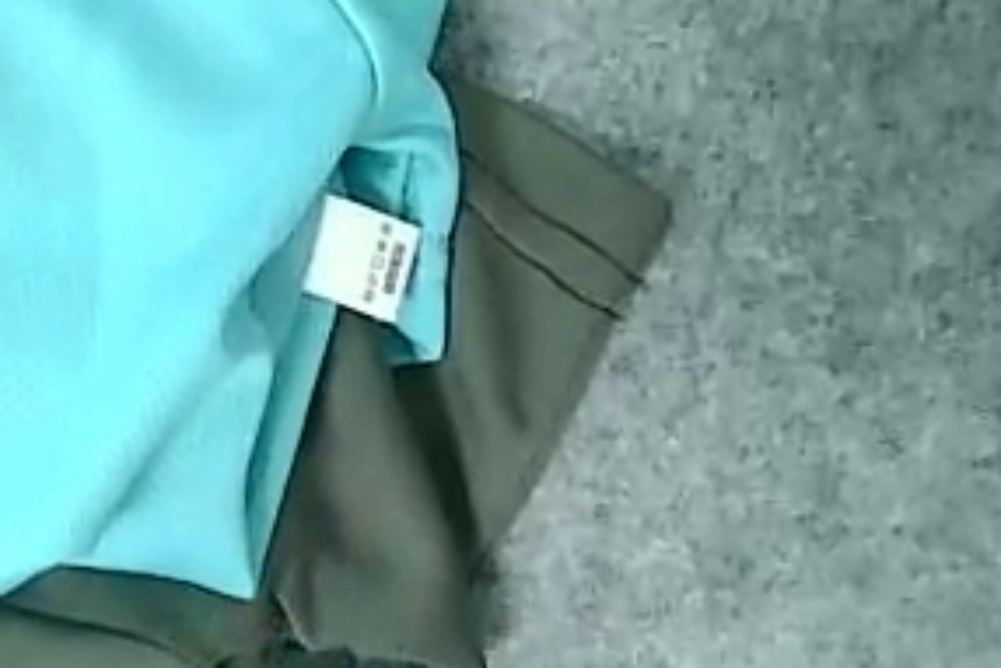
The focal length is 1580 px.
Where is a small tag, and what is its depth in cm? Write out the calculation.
Location: (365, 250)
Endpoints: (317, 243), (409, 276)
Apparent span = sqrt((409 - 317)^2 + (276 - 243)^2) = 98 px
Actual span: about 1.3 cm
Depth = focal length * actual span / apparent span = 1580 * 1.3 / 98 = 21.0 cm
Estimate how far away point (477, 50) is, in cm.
21.9
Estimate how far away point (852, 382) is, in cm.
22.1
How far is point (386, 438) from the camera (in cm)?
21.1
